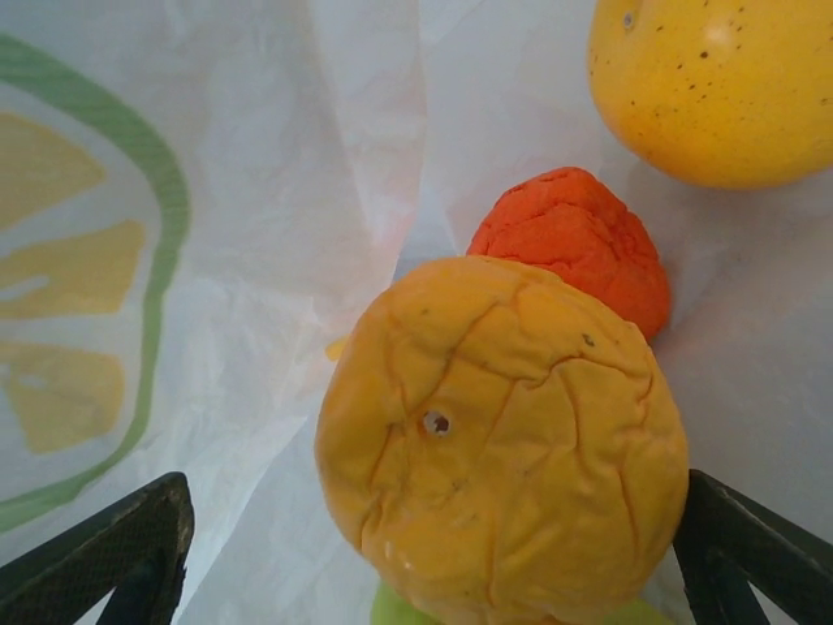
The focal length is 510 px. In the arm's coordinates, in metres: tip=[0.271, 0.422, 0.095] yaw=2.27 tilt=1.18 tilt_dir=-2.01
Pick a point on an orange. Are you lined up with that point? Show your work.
Orange: at (500, 443)
Spot straight below the gripper: (432, 499)
Gap right in the image: about 0.019 m
Gap up in the image: about 0.006 m
Image right, in the arm's axes = (cos(yaw), sin(yaw)) = (cos(2.27), sin(2.27)) = (-0.644, 0.765)
Image up, in the arm's axes = (-sin(yaw), cos(yaw)) = (-0.765, -0.644)
Move = gap right * image right + gap up * image up = 0.019 * (-0.644, 0.765) + 0.006 * (-0.765, -0.644) = (-0.017, 0.011) m
Goal = tip + move = (0.271, 0.422) + (-0.017, 0.011) = (0.254, 0.433) m
Distance to move = sqrt((-0.017)^2 + 0.011^2) = 0.02025 m
Lined up (within 0.02 m)? 0.02025 >= 0.02, so no
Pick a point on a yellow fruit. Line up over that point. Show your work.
Yellow fruit: at (708, 78)
Spot straight below the gripper: (432, 499)
Gap right in the image: about 0.064 m
Gap up in the image: about 0.079 m
Image right, in the arm's axes = (cos(yaw), sin(yaw)) = (cos(2.27), sin(2.27)) = (-0.644, 0.765)
Image up, in the arm's axes = (-sin(yaw), cos(yaw)) = (-0.765, -0.644)
Move = gap right * image right + gap up * image up = 0.064 * (-0.644, 0.765) + 0.079 * (-0.765, -0.644) = (-0.102, -0.002) m
Goal = tip + move = (0.271, 0.422) + (-0.102, -0.002) = (0.169, 0.420) m
Distance to move = sqrt((-0.102)^2 + (-0.002)^2) = 0.102 m
Lined up to begin with (within 0.02 m)? 0.102 >= 0.02, so no
